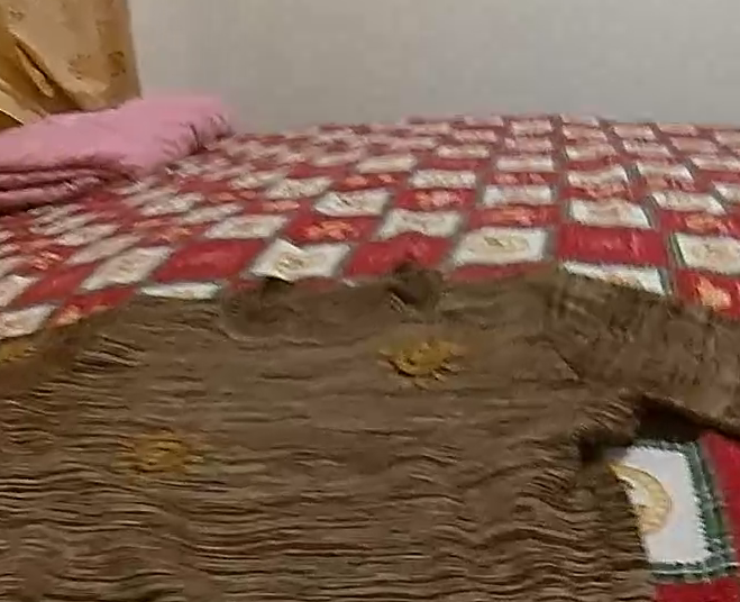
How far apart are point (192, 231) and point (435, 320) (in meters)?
0.398

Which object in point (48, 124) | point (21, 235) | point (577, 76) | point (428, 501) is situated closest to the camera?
point (428, 501)

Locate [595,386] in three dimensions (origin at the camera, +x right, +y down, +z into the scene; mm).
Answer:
(111, 41, 327)

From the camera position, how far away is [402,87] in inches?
84.29

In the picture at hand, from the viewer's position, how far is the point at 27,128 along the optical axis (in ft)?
4.249

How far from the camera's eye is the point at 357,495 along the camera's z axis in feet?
0.932

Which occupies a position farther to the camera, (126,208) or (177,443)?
(126,208)

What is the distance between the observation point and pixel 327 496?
0.287 metres

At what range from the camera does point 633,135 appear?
108.5 centimetres

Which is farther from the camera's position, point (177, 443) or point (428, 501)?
point (177, 443)

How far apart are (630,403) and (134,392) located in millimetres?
290

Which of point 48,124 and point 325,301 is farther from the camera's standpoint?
point 48,124

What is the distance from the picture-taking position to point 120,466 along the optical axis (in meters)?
0.334

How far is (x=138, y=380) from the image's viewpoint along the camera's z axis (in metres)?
0.427

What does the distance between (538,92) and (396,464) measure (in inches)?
78.45

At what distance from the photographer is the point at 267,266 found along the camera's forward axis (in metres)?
0.613

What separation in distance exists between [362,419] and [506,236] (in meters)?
0.306

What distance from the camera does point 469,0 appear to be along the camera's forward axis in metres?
2.015

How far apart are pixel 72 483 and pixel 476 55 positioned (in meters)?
2.000

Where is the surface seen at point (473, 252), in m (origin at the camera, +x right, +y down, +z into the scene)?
(0.084, -0.041, 0.569)

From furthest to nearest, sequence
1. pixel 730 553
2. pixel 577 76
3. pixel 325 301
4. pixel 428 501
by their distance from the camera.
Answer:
pixel 577 76
pixel 325 301
pixel 428 501
pixel 730 553

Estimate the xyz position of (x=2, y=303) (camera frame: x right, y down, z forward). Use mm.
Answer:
(-390, -22, 660)

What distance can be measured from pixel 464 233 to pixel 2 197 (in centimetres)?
95.0
